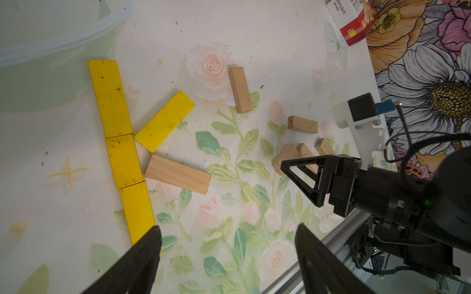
side offset from the fingertips to the yellow block at pixel (165, 120): 89 mm to the left
vertical end effector jog to the yellow block at pixel (165, 120) in wrist frame: 9 mm up
lateral correction for the long block at pixel (120, 145): left
